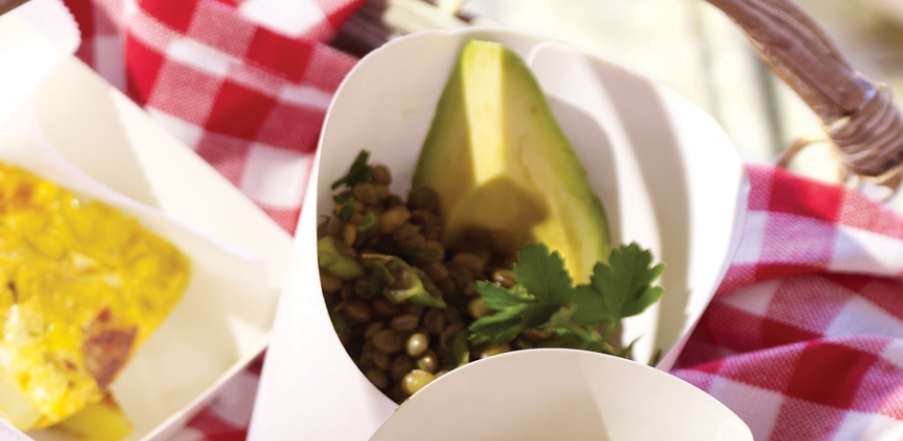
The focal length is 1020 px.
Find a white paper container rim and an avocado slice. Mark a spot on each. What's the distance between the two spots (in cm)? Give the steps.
White paper container rim: at (626, 137), depth ≈ 27.6 cm
Avocado slice: at (510, 161), depth ≈ 26.0 cm
Offset in the image plane ≈ 3.3 cm
Depth offset = 27.6 − 26.0 = 1.6 cm
Straight-line distance = √(offset in the image plane² + depth offset²) = √(3.3² + 1.6²) = 3.7 cm
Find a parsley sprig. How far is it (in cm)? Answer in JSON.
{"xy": [569, 301], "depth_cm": 24.0}
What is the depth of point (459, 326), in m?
0.26
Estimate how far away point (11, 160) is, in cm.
29.2
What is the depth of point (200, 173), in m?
0.31
